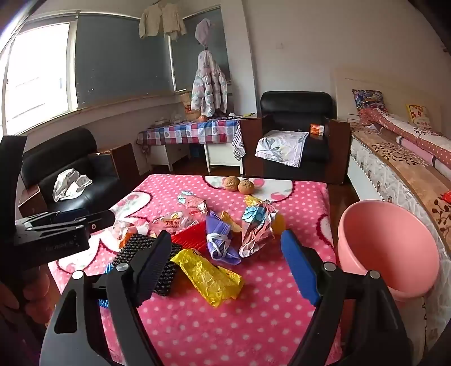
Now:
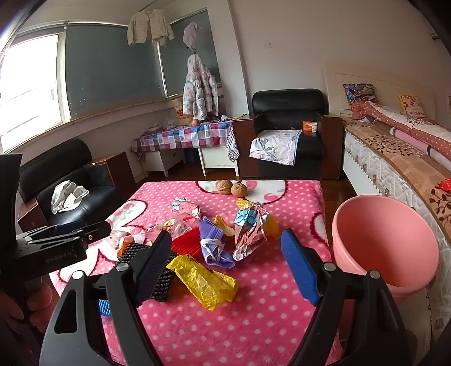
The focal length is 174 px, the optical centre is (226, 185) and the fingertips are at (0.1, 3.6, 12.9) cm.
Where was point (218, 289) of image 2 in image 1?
[223, 285]
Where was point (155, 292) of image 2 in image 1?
[158, 286]
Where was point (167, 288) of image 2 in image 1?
[170, 281]
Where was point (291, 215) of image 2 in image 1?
[297, 215]
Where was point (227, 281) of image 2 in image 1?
[232, 277]
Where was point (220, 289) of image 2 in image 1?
[226, 286]
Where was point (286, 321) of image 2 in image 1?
[290, 320]
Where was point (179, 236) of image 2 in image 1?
[185, 230]
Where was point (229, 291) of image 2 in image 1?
[234, 288]
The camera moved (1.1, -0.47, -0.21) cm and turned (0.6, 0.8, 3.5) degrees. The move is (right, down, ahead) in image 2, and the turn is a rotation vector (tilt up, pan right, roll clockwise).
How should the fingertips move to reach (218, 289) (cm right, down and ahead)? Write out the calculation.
Match in image 1: (223, 285)
Lens distortion: too large to triangulate
Depth by eye ~ 17.8 cm
Right of the camera ~ -1.0 cm
Down from the camera ~ 12.2 cm
Offset = (right, down, depth) - fingertips = (-1.0, 12.2, 17.8) - (0.1, 3.6, 12.9) = (-1.1, 8.6, 4.9) cm
Is that point where the fingertips would close? no
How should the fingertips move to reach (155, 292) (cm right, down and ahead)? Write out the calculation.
Match in image 1: (158, 286)
Lens distortion: too large to triangulate
Depth by eye ~ 18.9 cm
Right of the camera ~ -9.6 cm
Down from the camera ~ 14.5 cm
Offset = (right, down, depth) - fingertips = (-9.6, 14.5, 18.9) - (0.1, 3.6, 12.9) = (-9.7, 10.9, 6.0) cm
Is that point where the fingertips would close? no
